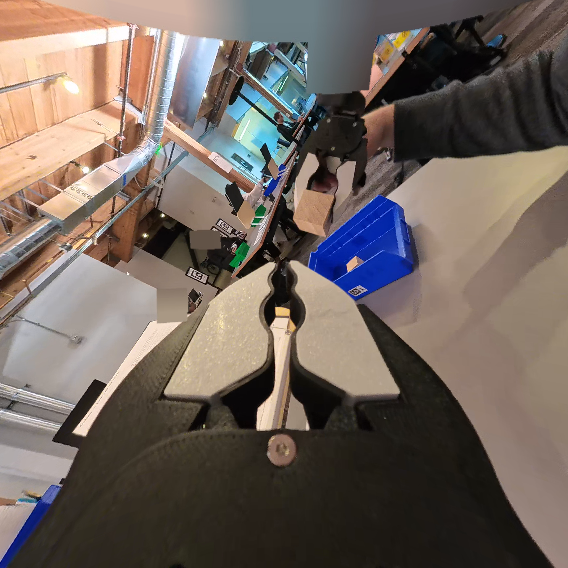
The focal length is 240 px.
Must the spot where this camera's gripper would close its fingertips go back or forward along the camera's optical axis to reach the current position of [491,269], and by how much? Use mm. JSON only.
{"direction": "forward", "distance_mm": 245}

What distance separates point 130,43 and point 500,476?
13.709 ft

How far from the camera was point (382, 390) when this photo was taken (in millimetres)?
64

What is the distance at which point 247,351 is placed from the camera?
75 mm

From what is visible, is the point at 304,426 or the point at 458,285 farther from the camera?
the point at 304,426

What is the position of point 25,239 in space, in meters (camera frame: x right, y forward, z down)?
(-2.742, 2.532, -0.470)

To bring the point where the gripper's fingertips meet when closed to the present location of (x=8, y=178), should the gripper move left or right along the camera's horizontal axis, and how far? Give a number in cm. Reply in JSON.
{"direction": "left", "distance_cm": 284.7}

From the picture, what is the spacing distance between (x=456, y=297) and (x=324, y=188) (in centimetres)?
29.8

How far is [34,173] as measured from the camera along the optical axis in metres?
2.62

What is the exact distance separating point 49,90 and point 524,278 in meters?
4.43

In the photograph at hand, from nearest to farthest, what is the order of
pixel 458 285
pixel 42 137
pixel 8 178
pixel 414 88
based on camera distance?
pixel 458 285, pixel 414 88, pixel 8 178, pixel 42 137

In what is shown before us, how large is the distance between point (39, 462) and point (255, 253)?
10.534ft

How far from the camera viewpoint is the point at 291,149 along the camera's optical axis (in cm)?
443.0

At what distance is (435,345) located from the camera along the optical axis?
0.40m

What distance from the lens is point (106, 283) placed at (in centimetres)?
424.3

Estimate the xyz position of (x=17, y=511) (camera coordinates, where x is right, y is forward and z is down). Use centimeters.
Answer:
(-107.4, 95.9, 91.4)

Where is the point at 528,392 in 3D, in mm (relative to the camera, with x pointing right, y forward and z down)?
(290, 282, 129)

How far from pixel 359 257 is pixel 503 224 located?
0.35 meters

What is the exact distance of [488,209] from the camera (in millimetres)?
445

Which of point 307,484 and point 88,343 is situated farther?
point 88,343

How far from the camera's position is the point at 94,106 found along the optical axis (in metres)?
3.47

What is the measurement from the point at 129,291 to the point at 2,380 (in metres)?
1.89

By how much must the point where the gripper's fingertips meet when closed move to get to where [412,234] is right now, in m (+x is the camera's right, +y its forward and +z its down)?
(0.314, 0.439, -0.110)

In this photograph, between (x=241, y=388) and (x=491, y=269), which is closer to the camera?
(x=241, y=388)

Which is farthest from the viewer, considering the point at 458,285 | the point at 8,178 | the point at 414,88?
the point at 8,178

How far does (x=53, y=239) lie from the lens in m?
3.46

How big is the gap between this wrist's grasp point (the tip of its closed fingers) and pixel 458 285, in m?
0.42
